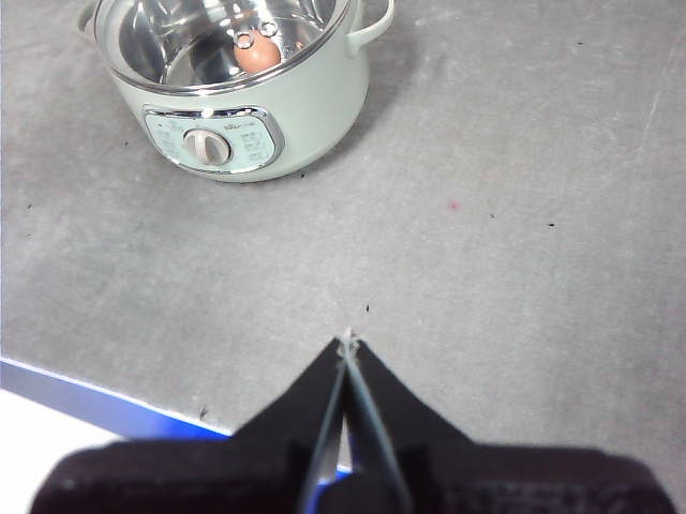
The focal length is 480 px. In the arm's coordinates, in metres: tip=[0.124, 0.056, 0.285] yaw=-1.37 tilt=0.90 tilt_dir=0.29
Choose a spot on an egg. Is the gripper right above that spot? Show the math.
Egg: pixel (261, 56)
Going straight down, the gripper lands at: (386, 482)
Gap right in the picture ~ -0.113 m
Gap up in the picture ~ 0.378 m
Picture right, in the arm's axes = (cos(yaw), sin(yaw)) = (cos(-1.37), sin(-1.37)) = (0.199, -0.980)
Picture up, in the arm's axes = (-sin(yaw), cos(yaw)) = (0.980, 0.199)
Move = gap right * picture right + gap up * picture up = -0.113 * (0.199, -0.980) + 0.378 * (0.980, 0.199) = (0.348, 0.186) m
Target = tip + move = (0.124, 0.056) + (0.348, 0.186) = (0.472, 0.242) m
Length of the move = sqrt(0.348**2 + 0.186**2) = 0.395 m
Lined up (within 0.02 m)? 0.395 >= 0.02, so no
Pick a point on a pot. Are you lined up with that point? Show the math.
Pot: pixel (243, 90)
Going straight down, the gripper lands at: (386, 482)
Gap right in the picture ~ -0.100 m
Gap up in the picture ~ 0.263 m
Picture right, in the arm's axes = (cos(yaw), sin(yaw)) = (cos(-1.37), sin(-1.37)) = (0.199, -0.980)
Picture up, in the arm's axes = (-sin(yaw), cos(yaw)) = (0.980, 0.199)
Move = gap right * picture right + gap up * picture up = -0.100 * (0.199, -0.980) + 0.263 * (0.980, 0.199) = (0.238, 0.150) m
Target = tip + move = (0.124, 0.056) + (0.238, 0.150) = (0.362, 0.206) m
Length of the move = sqrt(0.238**2 + 0.150**2) = 0.281 m
Lined up (within 0.02 m)? 0.281 >= 0.02, so no
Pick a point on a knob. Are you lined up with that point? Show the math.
Knob: pixel (206, 145)
Going straight down, the gripper lands at: (386, 482)
Gap right in the picture ~ -0.143 m
Gap up in the picture ~ 0.247 m
Picture right, in the arm's axes = (cos(yaw), sin(yaw)) = (cos(-1.37), sin(-1.37)) = (0.199, -0.980)
Picture up, in the arm's axes = (-sin(yaw), cos(yaw)) = (0.980, 0.199)
Move = gap right * picture right + gap up * picture up = -0.143 * (0.199, -0.980) + 0.247 * (0.980, 0.199) = (0.214, 0.189) m
Target = tip + move = (0.124, 0.056) + (0.214, 0.189) = (0.338, 0.245) m
Length of the move = sqrt(0.214**2 + 0.189**2) = 0.286 m
Lined up (within 0.02 m)? 0.286 >= 0.02, so no
